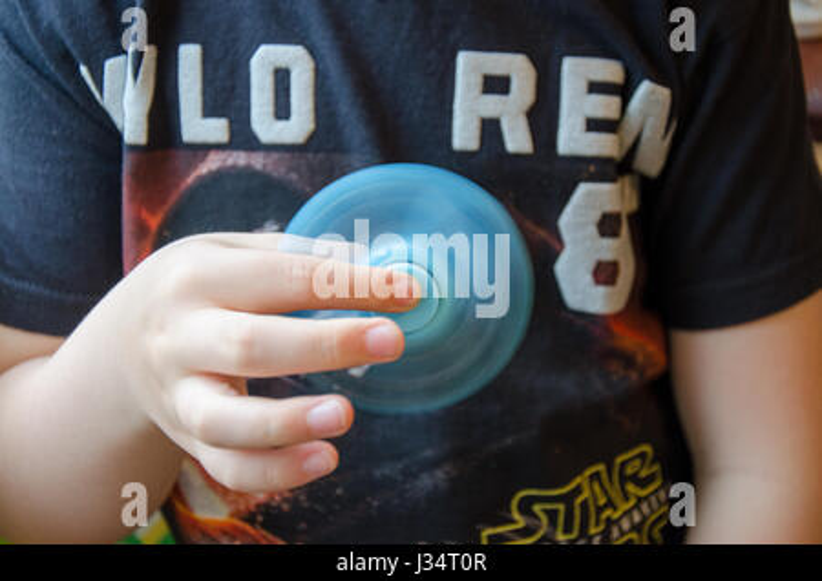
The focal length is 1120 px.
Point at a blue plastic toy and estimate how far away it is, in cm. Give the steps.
Position in the image: (442, 267)
Opposite edges: (397, 165), (461, 399)
Size in pixels = √((461 − 397)² + (399 − 165)²) = 243 px
True size ≈ 7.2 cm
Distance from the camera = focal length × true size ÷ size in pixels = 1120 × 7.2 ÷ 243 = 33.2 cm
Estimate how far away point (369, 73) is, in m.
0.36
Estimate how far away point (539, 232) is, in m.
0.38
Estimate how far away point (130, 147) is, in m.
0.35
